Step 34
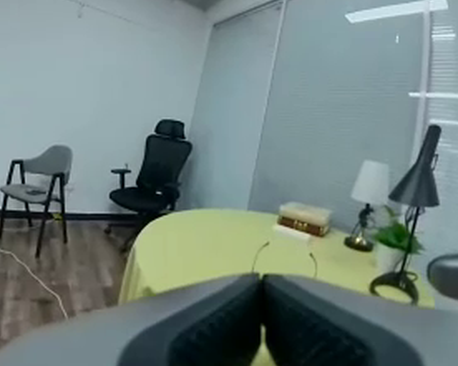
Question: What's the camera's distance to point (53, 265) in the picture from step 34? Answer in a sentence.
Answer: I'd say 1.65 meters.

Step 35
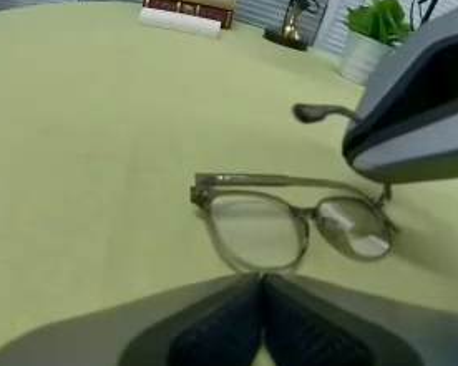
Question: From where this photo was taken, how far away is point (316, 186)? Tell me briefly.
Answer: About 0.18 meters from the camera.

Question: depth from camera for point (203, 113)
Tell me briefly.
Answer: Approximately 0.23 meters.

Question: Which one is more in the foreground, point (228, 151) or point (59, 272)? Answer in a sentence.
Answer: Point (59, 272) is nearer the lens.

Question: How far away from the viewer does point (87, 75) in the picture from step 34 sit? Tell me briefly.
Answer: Somewhere near 2.17 meters.

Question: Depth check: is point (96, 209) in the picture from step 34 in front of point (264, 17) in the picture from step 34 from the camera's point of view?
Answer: no

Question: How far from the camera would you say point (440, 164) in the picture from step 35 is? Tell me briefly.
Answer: Somewhere near 0.09 meters.

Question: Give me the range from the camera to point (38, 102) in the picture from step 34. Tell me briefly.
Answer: 1.99 meters.

